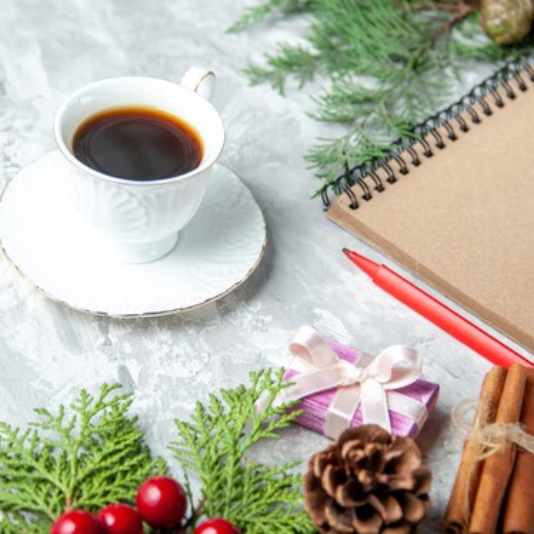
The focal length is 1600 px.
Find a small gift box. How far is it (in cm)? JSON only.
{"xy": [357, 387], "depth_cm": 70.3}
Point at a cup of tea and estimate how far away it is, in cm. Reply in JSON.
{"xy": [139, 159], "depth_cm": 75.3}
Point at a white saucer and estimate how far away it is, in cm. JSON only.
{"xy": [122, 283], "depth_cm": 74.4}
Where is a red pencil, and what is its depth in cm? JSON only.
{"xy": [499, 354], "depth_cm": 73.7}
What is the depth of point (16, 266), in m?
0.739
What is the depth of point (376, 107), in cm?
87.6
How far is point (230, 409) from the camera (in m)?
0.702
